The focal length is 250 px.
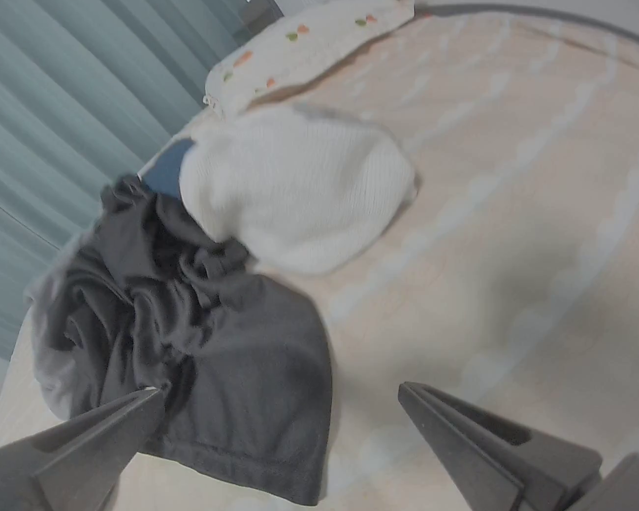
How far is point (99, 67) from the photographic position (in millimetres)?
719

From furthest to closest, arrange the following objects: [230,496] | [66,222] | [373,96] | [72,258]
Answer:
[66,222]
[373,96]
[72,258]
[230,496]

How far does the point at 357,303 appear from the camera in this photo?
0.479ft

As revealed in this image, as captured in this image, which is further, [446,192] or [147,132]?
[147,132]

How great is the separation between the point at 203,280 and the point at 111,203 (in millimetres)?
145

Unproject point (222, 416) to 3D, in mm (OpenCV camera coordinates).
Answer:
(-56, 98, 130)

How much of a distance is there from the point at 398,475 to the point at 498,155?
199 millimetres

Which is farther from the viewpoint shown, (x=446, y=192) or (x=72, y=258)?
(x=72, y=258)

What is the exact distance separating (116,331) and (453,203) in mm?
298

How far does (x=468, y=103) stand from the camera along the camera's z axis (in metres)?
0.202

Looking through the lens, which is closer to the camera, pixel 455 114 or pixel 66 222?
pixel 455 114

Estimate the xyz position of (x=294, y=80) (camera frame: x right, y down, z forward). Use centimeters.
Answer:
(-3.2, -28.7, 37.1)

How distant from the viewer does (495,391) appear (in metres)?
0.092

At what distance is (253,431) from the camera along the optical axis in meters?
0.119

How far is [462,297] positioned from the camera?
0.122m

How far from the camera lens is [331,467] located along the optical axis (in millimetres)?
98

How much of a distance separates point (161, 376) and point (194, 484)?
0.078 meters

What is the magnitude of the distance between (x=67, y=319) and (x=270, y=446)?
0.802 feet

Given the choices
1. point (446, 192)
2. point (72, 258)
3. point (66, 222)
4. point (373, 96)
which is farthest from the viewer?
point (66, 222)

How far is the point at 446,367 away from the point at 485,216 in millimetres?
89

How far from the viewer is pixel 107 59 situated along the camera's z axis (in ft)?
2.360

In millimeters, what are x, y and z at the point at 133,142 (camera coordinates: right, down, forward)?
(-902, -584, 998)

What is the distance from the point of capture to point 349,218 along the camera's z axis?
157 millimetres
